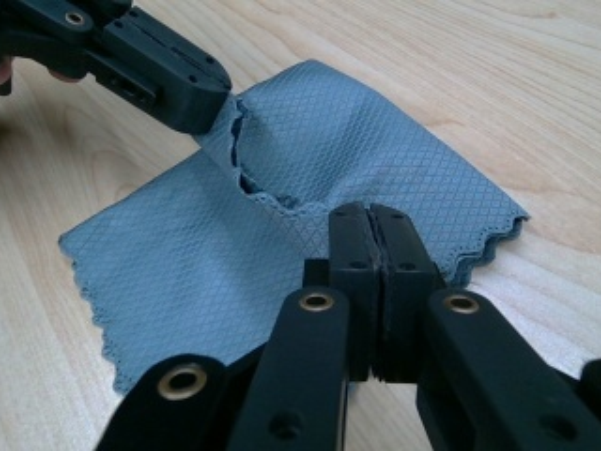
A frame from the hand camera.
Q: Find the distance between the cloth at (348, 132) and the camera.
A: Around 158 millimetres.
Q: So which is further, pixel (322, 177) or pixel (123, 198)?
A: Pixel (123, 198), by depth.
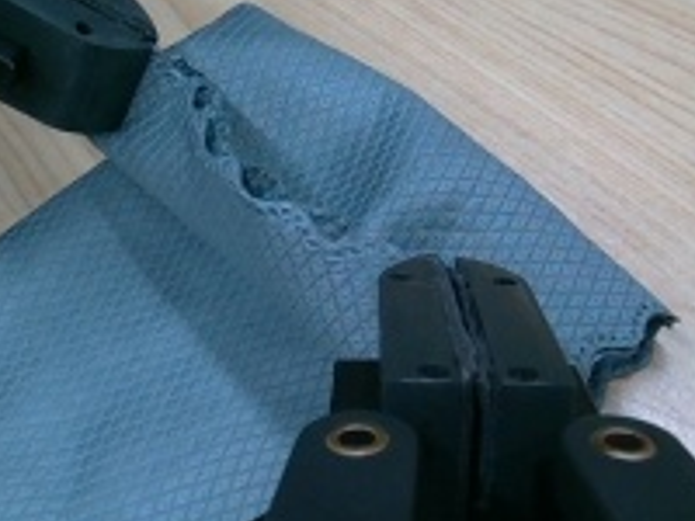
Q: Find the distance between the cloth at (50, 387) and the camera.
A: Around 146 millimetres.
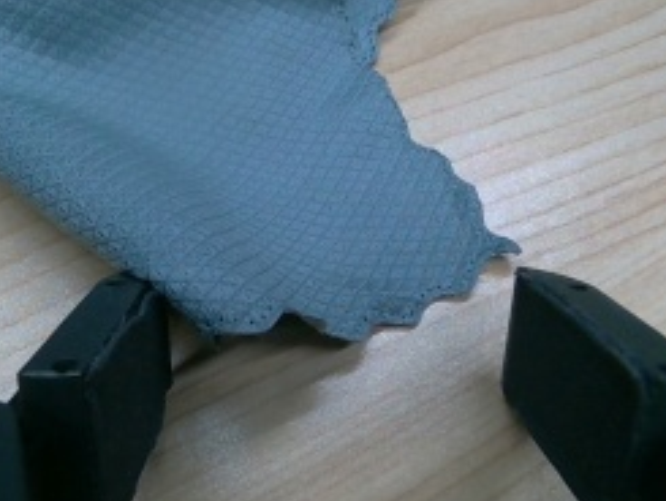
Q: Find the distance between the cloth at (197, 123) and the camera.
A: Around 115 millimetres.
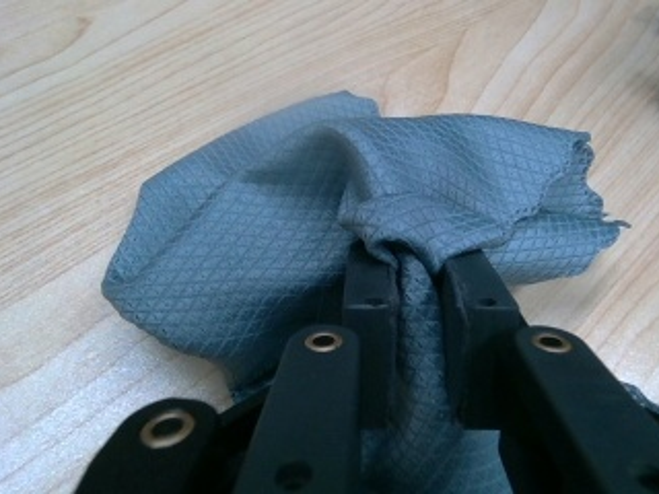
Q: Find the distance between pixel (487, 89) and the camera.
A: Around 179 millimetres.
